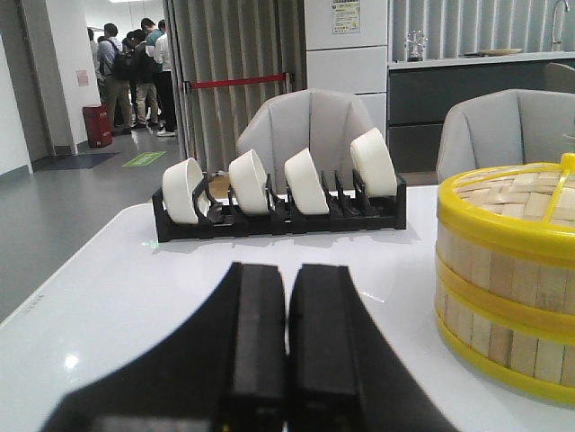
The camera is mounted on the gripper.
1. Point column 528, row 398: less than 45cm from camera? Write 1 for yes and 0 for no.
1
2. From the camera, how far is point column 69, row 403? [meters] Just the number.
0.063
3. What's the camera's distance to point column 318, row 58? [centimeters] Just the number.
316.0
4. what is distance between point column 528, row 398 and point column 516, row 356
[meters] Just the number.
0.034
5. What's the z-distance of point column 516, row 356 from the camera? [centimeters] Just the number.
35.7
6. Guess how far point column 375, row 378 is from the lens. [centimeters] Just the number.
7.7
